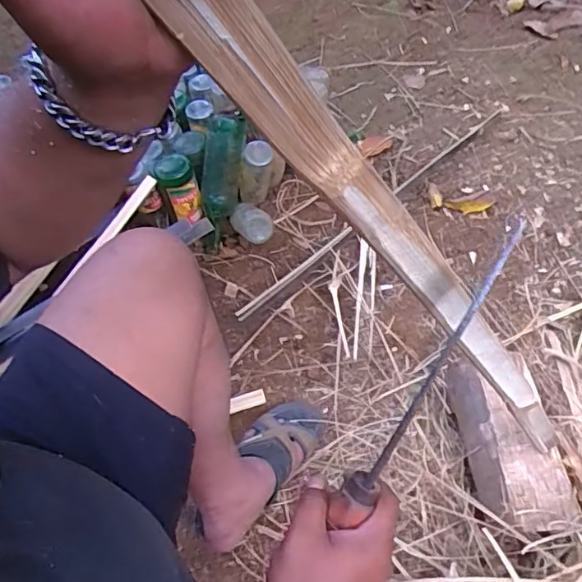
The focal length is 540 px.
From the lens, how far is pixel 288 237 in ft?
3.623

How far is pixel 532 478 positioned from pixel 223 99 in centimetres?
90.3

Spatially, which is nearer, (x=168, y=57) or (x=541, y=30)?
(x=168, y=57)

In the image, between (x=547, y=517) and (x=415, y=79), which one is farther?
(x=415, y=79)

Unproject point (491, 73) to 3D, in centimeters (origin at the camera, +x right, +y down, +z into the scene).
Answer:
(55.5, -60.0, 147.9)

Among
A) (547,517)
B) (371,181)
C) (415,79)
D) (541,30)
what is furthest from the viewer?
(541,30)

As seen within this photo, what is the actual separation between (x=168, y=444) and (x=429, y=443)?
48.8 cm

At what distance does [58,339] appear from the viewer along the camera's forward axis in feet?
1.728

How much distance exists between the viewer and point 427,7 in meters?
1.722

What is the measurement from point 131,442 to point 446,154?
1.047 m

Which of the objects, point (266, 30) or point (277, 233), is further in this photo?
point (277, 233)

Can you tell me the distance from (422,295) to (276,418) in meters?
0.576

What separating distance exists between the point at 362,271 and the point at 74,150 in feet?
2.773

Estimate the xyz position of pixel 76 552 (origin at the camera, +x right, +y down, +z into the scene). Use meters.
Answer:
(-0.125, 0.153, 0.312)

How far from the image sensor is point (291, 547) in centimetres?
37.7

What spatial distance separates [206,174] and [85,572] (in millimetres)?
808

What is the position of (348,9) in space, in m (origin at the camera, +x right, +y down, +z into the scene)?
(0.183, -0.900, 1.712)

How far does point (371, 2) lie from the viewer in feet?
5.650

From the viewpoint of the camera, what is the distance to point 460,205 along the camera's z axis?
1.199 metres

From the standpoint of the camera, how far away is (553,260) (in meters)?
1.116

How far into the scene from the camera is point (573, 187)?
1238 mm

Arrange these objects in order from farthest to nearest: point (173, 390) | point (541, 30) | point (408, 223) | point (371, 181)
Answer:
1. point (541, 30)
2. point (173, 390)
3. point (408, 223)
4. point (371, 181)

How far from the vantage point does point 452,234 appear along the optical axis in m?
1.148
